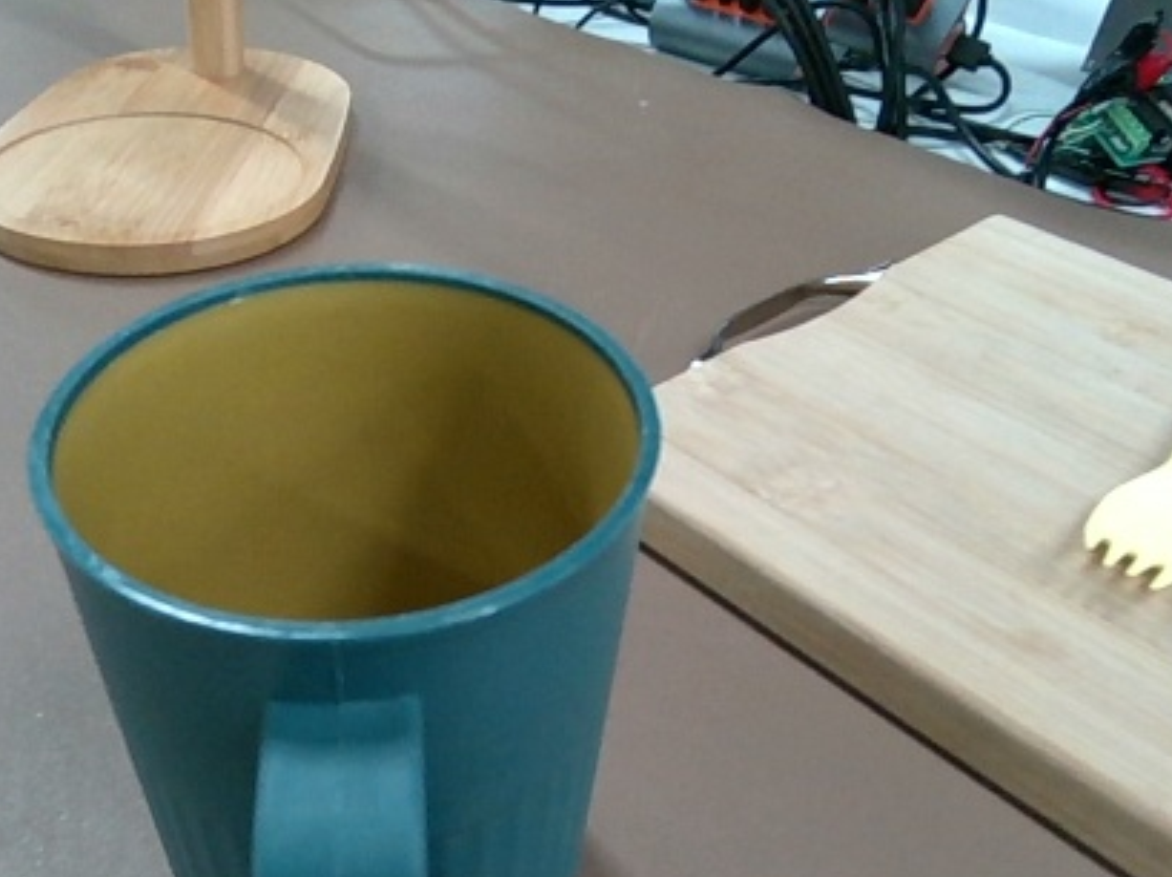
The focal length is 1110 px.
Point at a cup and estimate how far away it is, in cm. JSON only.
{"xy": [342, 491], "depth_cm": 19.8}
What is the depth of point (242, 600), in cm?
19.9
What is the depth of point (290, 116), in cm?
46.6
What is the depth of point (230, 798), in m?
0.145
